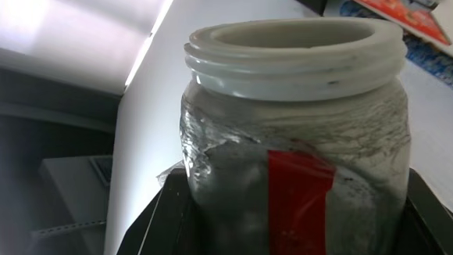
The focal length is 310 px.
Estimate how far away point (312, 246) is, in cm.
6.2
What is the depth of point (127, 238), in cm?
6.4
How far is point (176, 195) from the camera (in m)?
0.072
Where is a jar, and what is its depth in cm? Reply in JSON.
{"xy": [297, 207], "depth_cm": 5.9}
